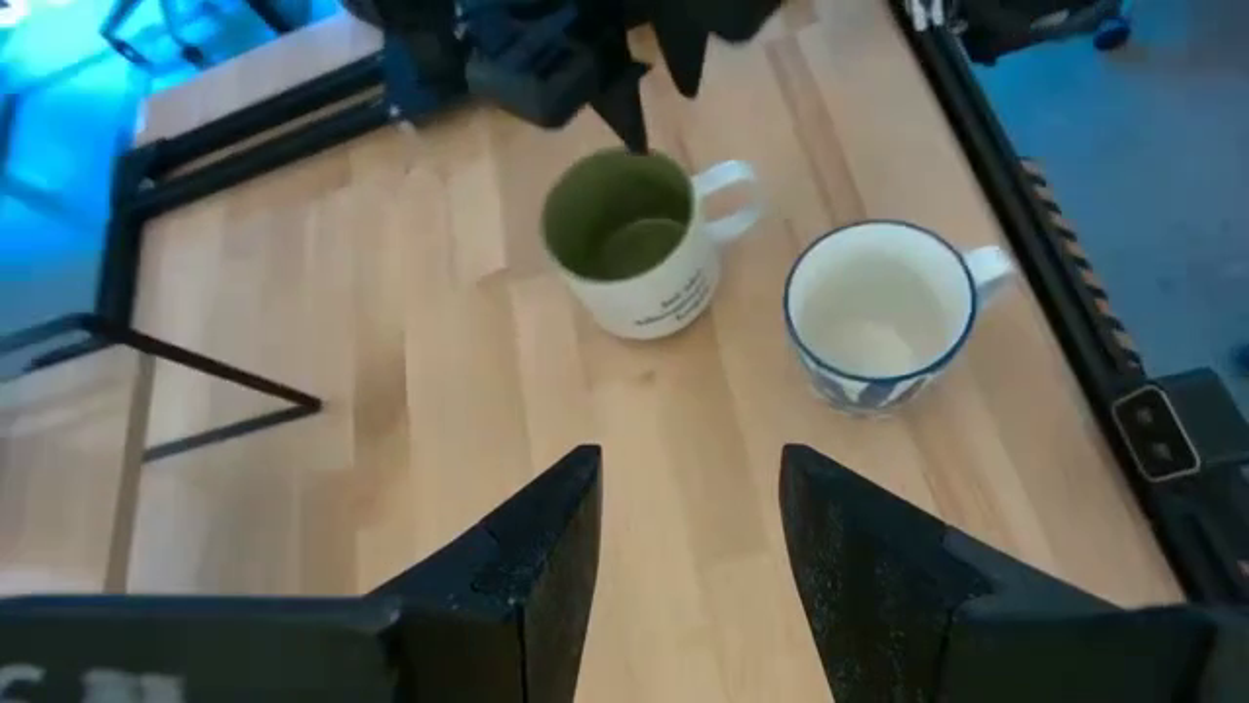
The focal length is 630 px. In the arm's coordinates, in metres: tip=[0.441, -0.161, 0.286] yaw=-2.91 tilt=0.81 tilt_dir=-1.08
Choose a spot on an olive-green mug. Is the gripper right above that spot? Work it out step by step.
Olive-green mug: at (629, 243)
Where the gripper would land: (781, 592)
Error right in the picture ≈ -0.083 m
Error up in the picture ≈ 0.237 m
Picture right, in the arm's axes = (cos(yaw), sin(yaw)) = (cos(-2.91), sin(-2.91)) = (-0.973, -0.230)
Picture up, in the arm's axes = (-sin(yaw), cos(yaw)) = (0.230, -0.973)
Move = error right · picture right + error up · picture up = -0.083 · (-0.973, -0.230) + 0.237 · (0.230, -0.973) = (0.135, -0.212) m
New position = tip + move = (0.441, -0.161) + (0.135, -0.212) = (0.576, -0.373) m
Distance to move = √(0.135² + (-0.212)²) = 0.251 m
Lined up (within 0.02 m)? 0.251 ≥ 0.02, so no
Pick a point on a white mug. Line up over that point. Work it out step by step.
White mug: at (883, 319)
Where the gripper would land: (781, 592)
Error right in the picture ≈ 0.078 m
Error up in the picture ≈ 0.156 m
Picture right, in the arm's axes = (cos(yaw), sin(yaw)) = (cos(-2.91), sin(-2.91)) = (-0.973, -0.230)
Picture up, in the arm's axes = (-sin(yaw), cos(yaw)) = (0.230, -0.973)
Move = error right · picture right + error up · picture up = 0.078 · (-0.973, -0.230) + 0.156 · (0.230, -0.973) = (-0.040, -0.170) m
New position = tip + move = (0.441, -0.161) + (-0.040, -0.170) = (0.401, -0.331) m
Distance to move = √((-0.040)² + (-0.170)²) = 0.175 m
Lined up already (within 0.02 m)? 0.175 ≥ 0.02, so no
